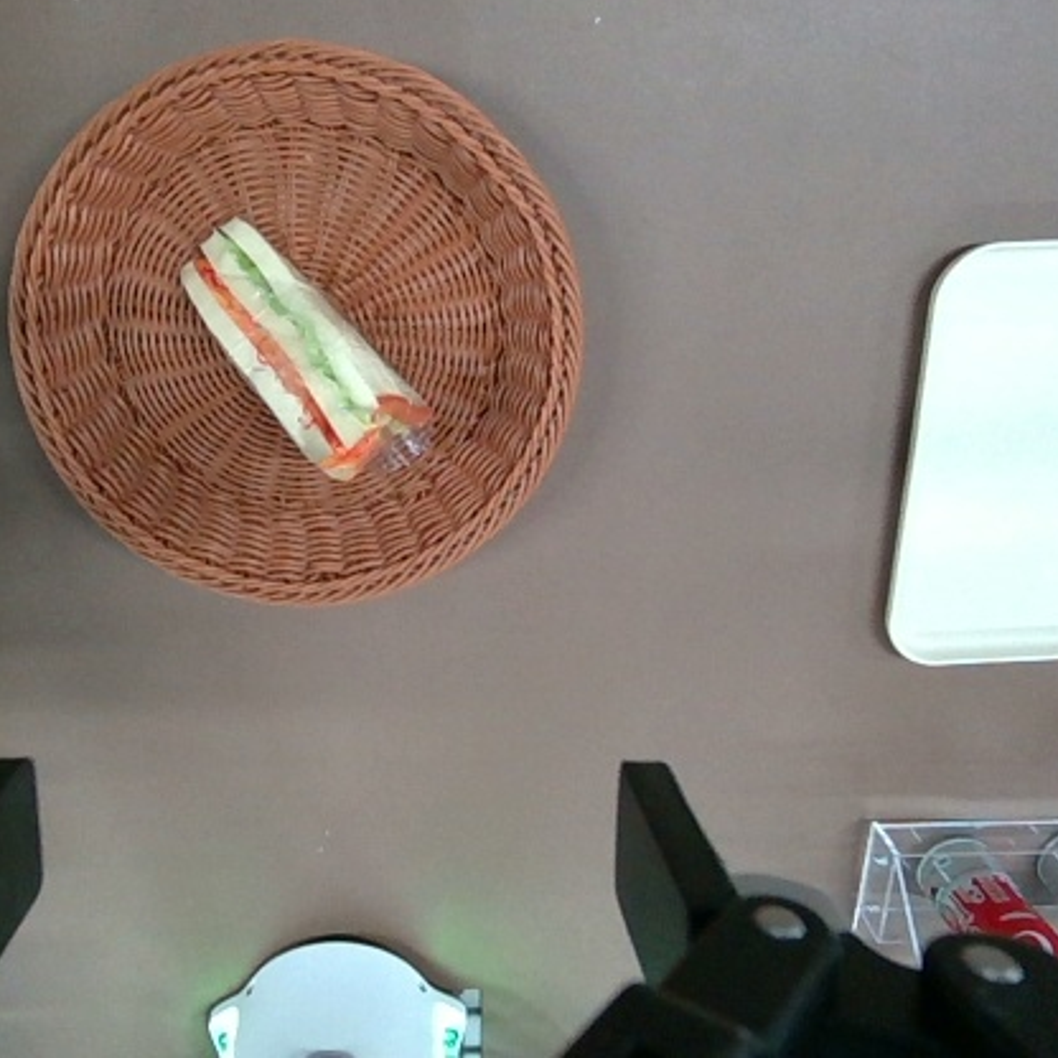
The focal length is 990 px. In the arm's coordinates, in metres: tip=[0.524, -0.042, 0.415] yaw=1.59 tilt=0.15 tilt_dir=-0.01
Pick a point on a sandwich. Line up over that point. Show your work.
Sandwich: at (354, 415)
Spot straight below the gripper: (381, 358)
Error right in the picture: about -0.011 m
Error up in the picture: about -0.017 m
Picture right, in the arm's axes = (cos(yaw), sin(yaw)) = (cos(1.59), sin(1.59)) = (-0.019, 1.000)
Picture up, in the arm's axes = (-sin(yaw), cos(yaw)) = (-1.000, -0.019)
Move = error right * picture right + error up * picture up = -0.011 * (-0.019, 1.000) + (-0.017) * (-1.000, -0.019) = (0.017, -0.011) m
Goal = tip + move = (0.524, -0.042) + (0.017, -0.011) = (0.541, -0.053) m
Distance to move = sqrt(0.017^2 + (-0.011)^2) = 0.02025 m
Lined up before the move (within 0.02 m)? 0.02025 >= 0.02, so no
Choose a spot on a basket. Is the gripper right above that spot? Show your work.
Basket: at (354, 156)
Spot straight below the gripper: (381, 358)
Error right in the picture: about -0.013 m
Error up in the picture: about 0.094 m
Picture right, in the arm's axes = (cos(yaw), sin(yaw)) = (cos(1.59), sin(1.59)) = (-0.019, 1.000)
Picture up, in the arm's axes = (-sin(yaw), cos(yaw)) = (-1.000, -0.019)
Move = error right * picture right + error up * picture up = -0.013 * (-0.019, 1.000) + 0.094 * (-1.000, -0.019) = (-0.094, -0.015) m
Goal = tip + move = (0.524, -0.042) + (-0.094, -0.015) = (0.430, -0.057) m
Distance to move = sqrt((-0.094)^2 + (-0.015)^2) = 0.095 m
Lined up (within 0.02 m)? 0.095 >= 0.02, so no
